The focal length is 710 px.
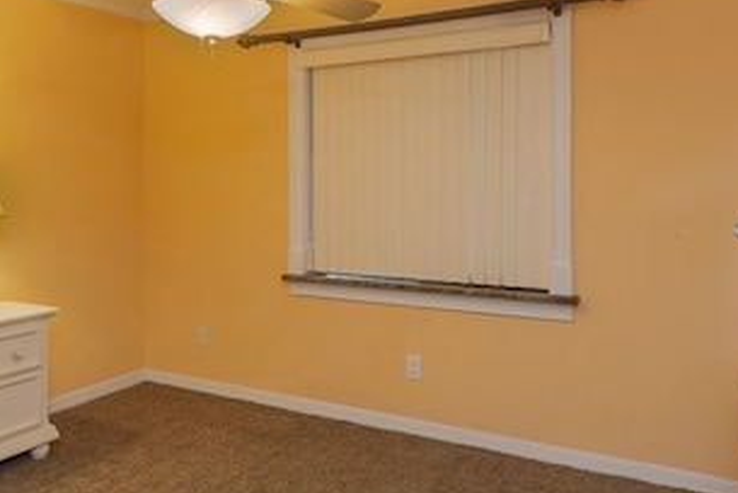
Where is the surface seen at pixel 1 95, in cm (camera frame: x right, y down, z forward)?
(-189, -78, 345)

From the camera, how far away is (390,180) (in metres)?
3.66

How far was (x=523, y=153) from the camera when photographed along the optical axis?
334 cm

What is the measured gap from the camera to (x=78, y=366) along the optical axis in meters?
3.99

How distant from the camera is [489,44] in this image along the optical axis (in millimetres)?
3298

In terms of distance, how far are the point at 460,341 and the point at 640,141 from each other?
1.24 metres

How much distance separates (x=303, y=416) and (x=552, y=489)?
136cm

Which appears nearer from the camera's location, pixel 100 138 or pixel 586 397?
pixel 586 397

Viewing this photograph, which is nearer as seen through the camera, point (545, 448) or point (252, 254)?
point (545, 448)

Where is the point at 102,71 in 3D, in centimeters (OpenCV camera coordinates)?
(-158, -104, 401)

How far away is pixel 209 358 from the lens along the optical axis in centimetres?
425

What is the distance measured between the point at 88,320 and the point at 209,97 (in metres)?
1.47

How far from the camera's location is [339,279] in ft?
12.5

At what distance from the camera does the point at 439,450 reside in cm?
348

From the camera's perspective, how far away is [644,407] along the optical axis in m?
3.23

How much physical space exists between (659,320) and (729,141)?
792mm

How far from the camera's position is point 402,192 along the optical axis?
3.63 metres

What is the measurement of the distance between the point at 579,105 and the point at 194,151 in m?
2.21

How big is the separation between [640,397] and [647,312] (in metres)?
0.37

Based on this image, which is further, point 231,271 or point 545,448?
point 231,271

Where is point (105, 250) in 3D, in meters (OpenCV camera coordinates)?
(-1.58, 0.01, 4.13)
